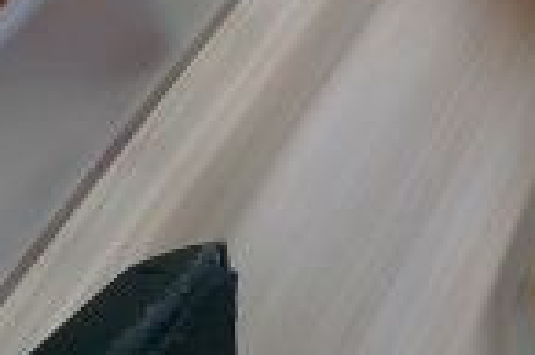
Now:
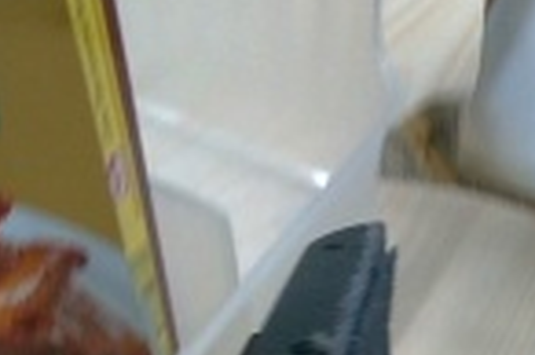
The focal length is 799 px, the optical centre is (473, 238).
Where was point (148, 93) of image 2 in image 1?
out of view
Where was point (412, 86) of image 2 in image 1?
out of view
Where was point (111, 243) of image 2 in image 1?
out of view
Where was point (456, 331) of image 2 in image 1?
out of view
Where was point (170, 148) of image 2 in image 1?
out of view
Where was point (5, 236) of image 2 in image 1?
out of view
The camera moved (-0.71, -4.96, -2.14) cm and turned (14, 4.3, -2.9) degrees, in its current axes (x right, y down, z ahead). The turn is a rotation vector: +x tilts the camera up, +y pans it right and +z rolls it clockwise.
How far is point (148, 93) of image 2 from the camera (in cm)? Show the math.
Same point in image 1: out of view, so can't triangulate
Estimated depth ≈ 27.6 cm
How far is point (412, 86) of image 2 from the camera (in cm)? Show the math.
Same point in image 1: out of view, so can't triangulate
Estimated depth ≈ 30.9 cm
